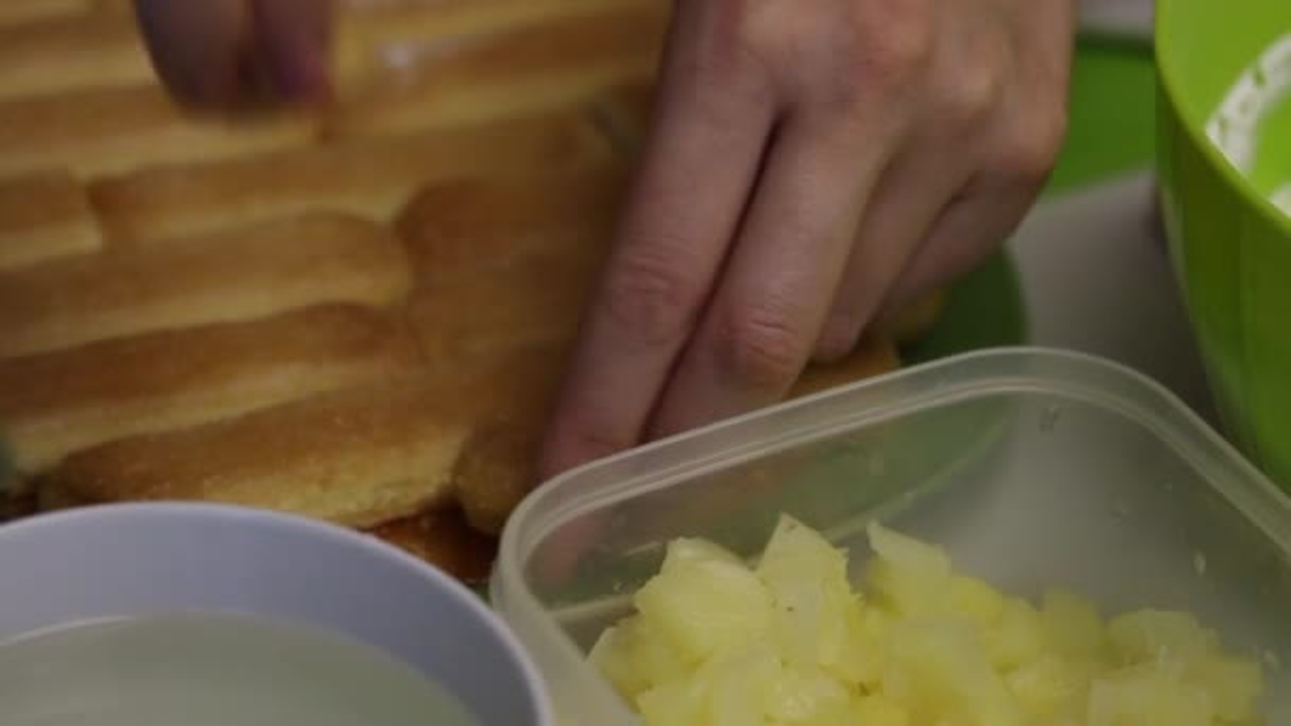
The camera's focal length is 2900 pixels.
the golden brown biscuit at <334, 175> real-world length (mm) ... 100
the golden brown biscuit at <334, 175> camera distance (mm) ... 578
